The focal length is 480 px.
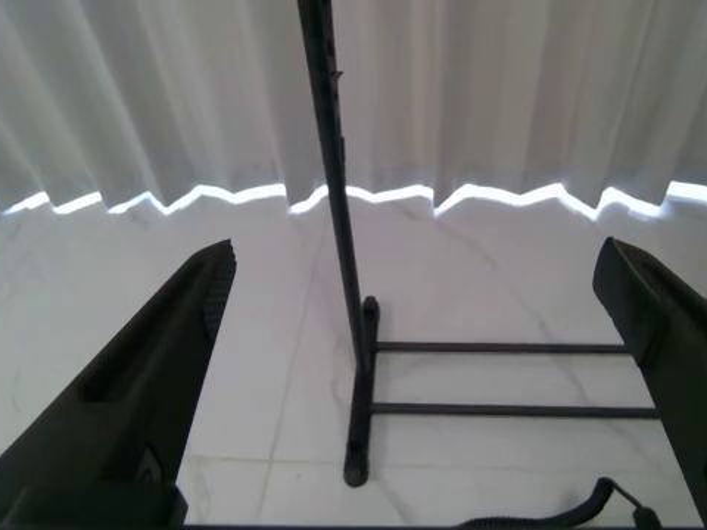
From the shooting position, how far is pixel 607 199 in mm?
1312

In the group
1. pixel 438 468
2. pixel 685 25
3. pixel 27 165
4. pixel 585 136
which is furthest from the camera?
pixel 27 165

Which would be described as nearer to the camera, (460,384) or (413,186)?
(460,384)

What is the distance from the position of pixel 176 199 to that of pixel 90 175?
23.9 centimetres

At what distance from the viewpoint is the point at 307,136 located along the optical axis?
1314 millimetres

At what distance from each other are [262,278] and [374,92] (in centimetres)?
55.2

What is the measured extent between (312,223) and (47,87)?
2.460 feet

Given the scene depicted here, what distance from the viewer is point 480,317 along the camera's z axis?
1.04 metres

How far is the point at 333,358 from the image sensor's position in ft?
3.27

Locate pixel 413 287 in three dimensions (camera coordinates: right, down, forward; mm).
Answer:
(143, 54, 1126)

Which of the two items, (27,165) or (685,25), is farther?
(27,165)

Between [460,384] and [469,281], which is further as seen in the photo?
[469,281]

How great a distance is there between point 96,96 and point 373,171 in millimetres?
755

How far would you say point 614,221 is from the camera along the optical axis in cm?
124.8

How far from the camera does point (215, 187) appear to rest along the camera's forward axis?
58.11 inches

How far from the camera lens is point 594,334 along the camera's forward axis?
0.97 meters

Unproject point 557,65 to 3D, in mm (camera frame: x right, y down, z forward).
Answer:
(493, -482, 1122)

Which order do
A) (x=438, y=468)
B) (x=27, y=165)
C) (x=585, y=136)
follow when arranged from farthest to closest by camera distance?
1. (x=27, y=165)
2. (x=585, y=136)
3. (x=438, y=468)

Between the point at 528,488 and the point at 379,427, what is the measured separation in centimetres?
27.0

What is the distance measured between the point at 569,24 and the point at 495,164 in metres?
0.38

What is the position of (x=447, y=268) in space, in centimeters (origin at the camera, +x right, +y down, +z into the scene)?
(23.2, 0.9, 116.8)

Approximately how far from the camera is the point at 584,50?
3.610 feet

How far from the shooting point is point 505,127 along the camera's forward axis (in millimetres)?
1237
